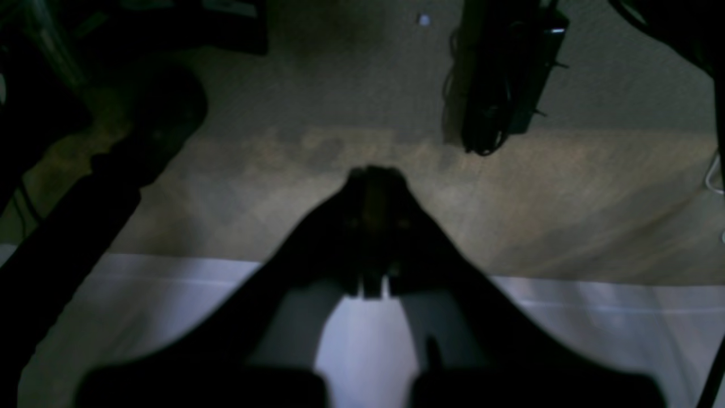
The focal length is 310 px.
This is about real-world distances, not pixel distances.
Estimate the distance that separates the spot at pixel (356, 88) and the spot at pixel (625, 261). Round it. Reply in plain English. 0.63 m or so.
Which is further off, the spot at pixel (681, 301) or the spot at pixel (695, 250)? Reply in plain English. The spot at pixel (681, 301).
Need depth of the spot at pixel (356, 88) from the camera. Round it. Reply in plain English. The spot at pixel (356, 88) sits about 0.42 m away.
